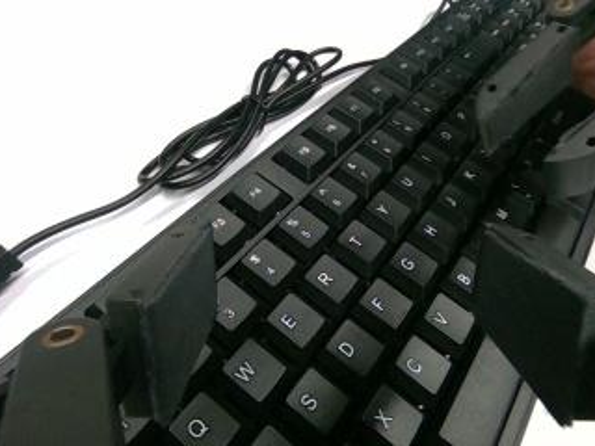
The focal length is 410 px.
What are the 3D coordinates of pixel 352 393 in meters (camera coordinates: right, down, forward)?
(0.016, 0.049, 0.116)

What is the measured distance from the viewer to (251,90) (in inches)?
7.85

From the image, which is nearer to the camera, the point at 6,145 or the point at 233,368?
the point at 233,368

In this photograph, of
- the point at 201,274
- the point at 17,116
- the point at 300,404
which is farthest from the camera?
the point at 17,116

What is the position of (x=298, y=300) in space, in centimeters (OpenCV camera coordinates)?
(0.0, 2.4, 12.7)

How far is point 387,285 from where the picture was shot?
0.134m

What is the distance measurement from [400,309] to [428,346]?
1.4 cm

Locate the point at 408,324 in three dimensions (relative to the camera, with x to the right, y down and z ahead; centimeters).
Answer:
(3.7, 3.3, 13.2)

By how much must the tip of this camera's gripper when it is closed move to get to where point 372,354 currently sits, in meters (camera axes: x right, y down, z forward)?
(0.009, 0.032, 0.008)

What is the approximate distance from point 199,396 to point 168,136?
12.4cm

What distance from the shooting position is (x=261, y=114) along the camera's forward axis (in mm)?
192

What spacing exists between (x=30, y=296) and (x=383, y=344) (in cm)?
12.0

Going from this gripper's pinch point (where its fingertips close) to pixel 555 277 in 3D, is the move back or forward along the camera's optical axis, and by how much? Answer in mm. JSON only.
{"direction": "back", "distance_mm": 45}

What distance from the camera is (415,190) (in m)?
0.160

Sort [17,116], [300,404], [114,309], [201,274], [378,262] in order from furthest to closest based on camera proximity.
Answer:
[17,116] > [378,262] > [300,404] > [201,274] > [114,309]

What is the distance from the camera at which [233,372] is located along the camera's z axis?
11.3cm

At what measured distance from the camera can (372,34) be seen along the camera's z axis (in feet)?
0.860

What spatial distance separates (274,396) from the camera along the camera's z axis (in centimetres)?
11.3

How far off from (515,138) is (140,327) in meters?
0.188

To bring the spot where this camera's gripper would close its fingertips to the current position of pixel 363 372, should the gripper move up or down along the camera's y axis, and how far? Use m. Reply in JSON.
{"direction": "down", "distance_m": 0.036}

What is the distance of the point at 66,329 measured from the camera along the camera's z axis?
0.064 metres

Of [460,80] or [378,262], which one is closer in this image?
[378,262]

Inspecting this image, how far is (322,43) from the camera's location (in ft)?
0.821

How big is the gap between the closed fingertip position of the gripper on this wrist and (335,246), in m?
0.030

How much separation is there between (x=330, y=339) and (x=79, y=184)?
121 mm

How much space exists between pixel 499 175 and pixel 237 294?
0.125 m

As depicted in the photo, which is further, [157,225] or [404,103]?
[404,103]
